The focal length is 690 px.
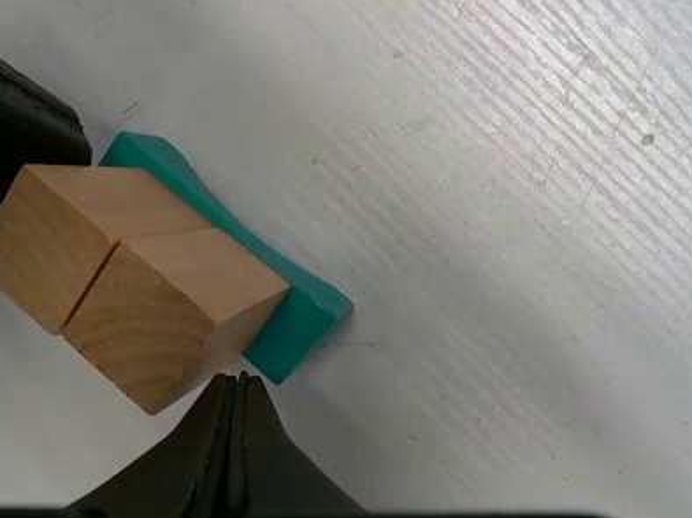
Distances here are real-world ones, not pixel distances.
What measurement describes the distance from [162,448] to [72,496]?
147mm

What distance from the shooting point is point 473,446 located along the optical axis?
0.191m

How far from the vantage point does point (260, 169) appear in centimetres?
19.5

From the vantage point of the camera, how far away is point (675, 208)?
17.6 centimetres

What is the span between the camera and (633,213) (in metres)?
0.178

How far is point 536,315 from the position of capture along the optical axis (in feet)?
0.606

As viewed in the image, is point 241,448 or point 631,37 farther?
point 631,37

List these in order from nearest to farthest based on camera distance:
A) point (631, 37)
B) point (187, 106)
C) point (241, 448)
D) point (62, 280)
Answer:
point (241, 448) → point (62, 280) → point (631, 37) → point (187, 106)

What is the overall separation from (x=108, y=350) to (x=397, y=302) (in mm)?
87

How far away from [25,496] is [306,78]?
16.7 centimetres

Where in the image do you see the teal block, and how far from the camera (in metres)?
[294, 323], 0.172 metres

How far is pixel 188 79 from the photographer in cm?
19.7

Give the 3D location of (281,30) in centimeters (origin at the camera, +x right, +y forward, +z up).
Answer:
(-1.8, 19.1, 6.2)

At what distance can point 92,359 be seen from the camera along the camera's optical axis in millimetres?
129

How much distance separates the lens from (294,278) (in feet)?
0.577

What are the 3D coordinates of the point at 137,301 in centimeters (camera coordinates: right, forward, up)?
(-3.9, 12.6, -0.8)

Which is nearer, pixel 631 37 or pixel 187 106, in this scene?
pixel 631 37

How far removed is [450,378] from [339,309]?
0.037 metres
